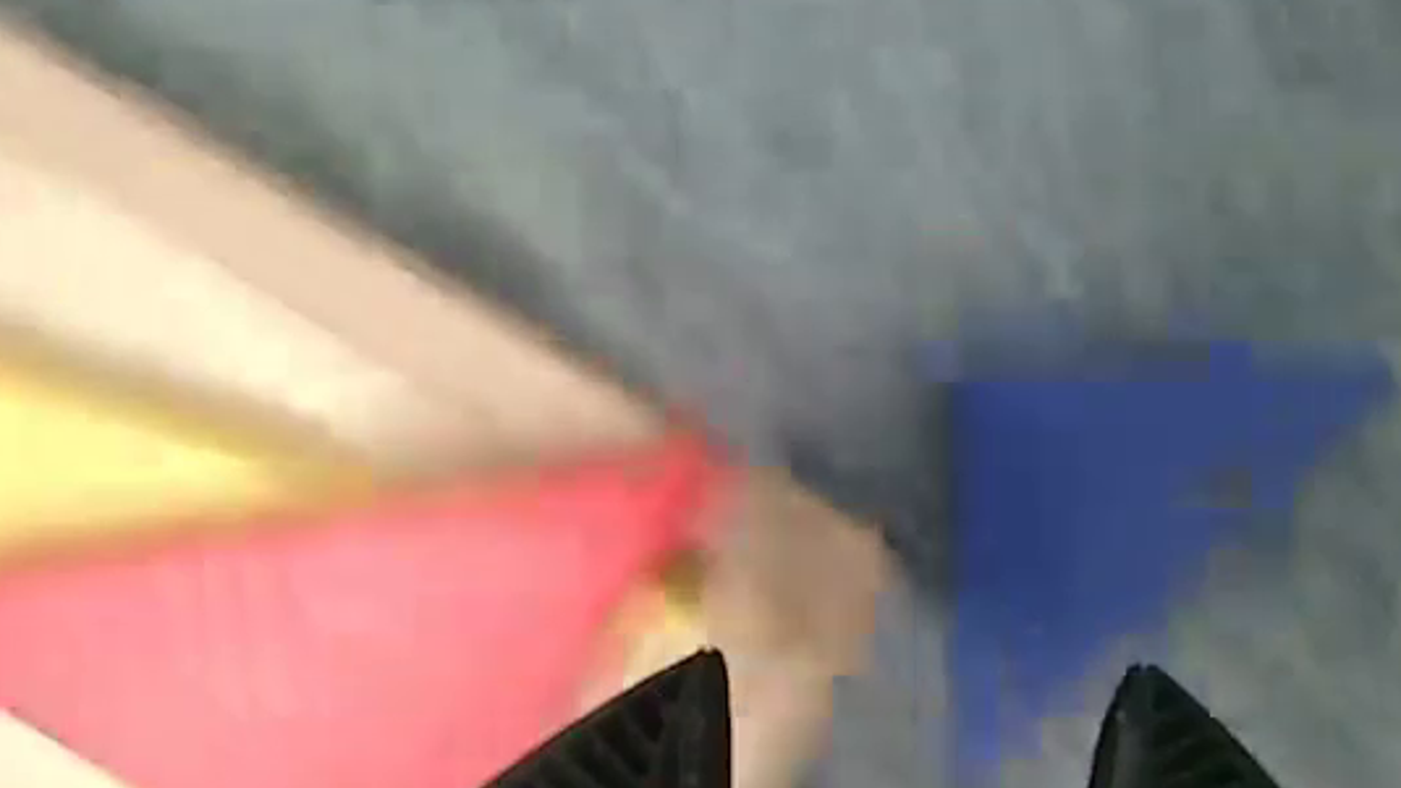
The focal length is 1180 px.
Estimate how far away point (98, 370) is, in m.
0.135
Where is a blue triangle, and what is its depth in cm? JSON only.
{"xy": [1101, 475], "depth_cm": 13.8}
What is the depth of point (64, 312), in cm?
13.3
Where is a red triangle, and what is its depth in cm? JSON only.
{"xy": [310, 684], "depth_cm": 13.7}
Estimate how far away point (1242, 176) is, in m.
0.131
